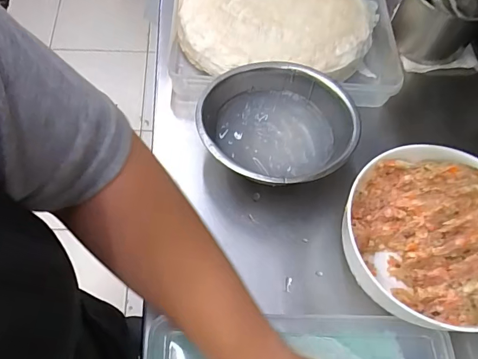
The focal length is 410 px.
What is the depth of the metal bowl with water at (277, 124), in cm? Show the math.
Opposite edges: (195, 124), (360, 124)
Real size ≈ 19.2 cm
Apparent size = 360 − 195 = 165 px
Depth = focal length × real size / apparent size = 410 × 19.2 / 165 = 47.7 cm
